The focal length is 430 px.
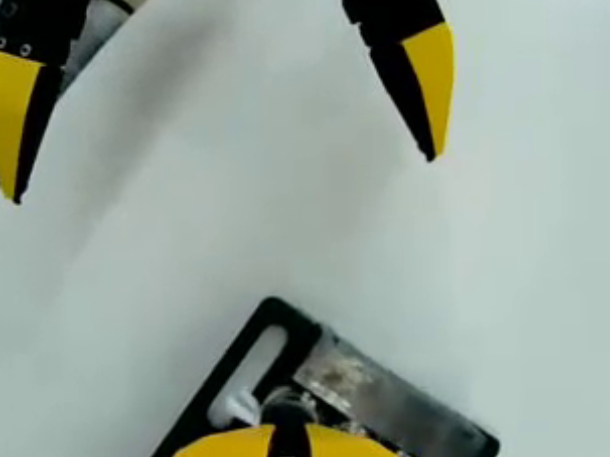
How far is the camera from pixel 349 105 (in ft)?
0.704

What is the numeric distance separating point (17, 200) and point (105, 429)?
127 mm

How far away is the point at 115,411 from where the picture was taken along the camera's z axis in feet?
0.599

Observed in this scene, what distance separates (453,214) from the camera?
0.661 ft

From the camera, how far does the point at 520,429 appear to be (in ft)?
0.581

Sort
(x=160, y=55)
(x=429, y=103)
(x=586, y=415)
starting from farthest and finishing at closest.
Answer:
(x=160, y=55) → (x=586, y=415) → (x=429, y=103)

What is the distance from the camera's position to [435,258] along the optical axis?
19.7 cm

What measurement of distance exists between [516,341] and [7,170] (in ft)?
0.739

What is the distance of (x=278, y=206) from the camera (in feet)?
0.668

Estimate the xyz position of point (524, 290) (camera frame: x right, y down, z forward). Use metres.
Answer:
(0.110, 0.031, 0.192)

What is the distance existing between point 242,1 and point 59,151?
142 mm

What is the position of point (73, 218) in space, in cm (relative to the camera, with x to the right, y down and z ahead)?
(-12.3, -0.5, 20.4)

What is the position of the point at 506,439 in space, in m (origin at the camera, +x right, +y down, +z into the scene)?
(0.101, 0.104, 0.177)

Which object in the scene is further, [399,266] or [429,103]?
[399,266]

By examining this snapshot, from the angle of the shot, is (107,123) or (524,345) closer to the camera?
(524,345)

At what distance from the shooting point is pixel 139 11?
0.233m

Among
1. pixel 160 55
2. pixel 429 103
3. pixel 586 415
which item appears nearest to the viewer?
pixel 429 103

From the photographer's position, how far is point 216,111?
0.215m

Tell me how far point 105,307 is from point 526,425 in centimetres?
22.0

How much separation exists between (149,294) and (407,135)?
0.151m

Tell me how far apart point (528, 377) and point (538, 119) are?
0.459ft

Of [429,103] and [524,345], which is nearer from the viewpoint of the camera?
[429,103]

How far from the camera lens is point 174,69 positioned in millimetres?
222
